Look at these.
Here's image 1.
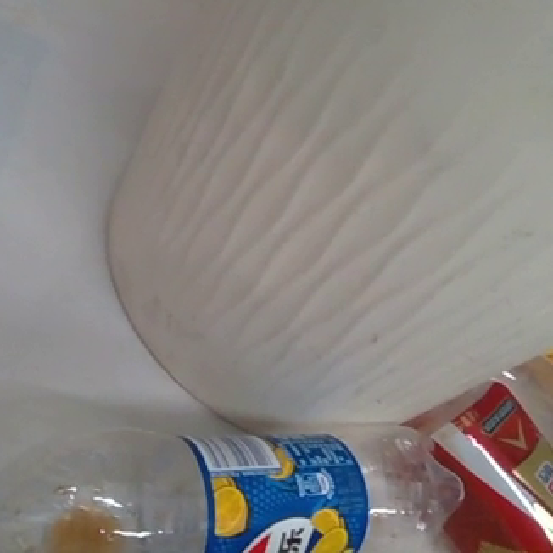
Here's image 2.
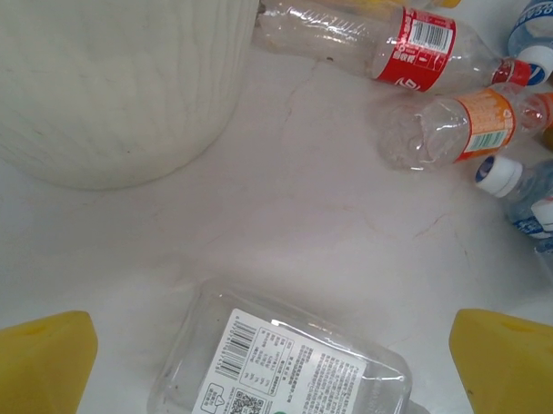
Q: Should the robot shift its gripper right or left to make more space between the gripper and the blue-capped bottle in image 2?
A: left
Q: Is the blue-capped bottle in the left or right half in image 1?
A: left
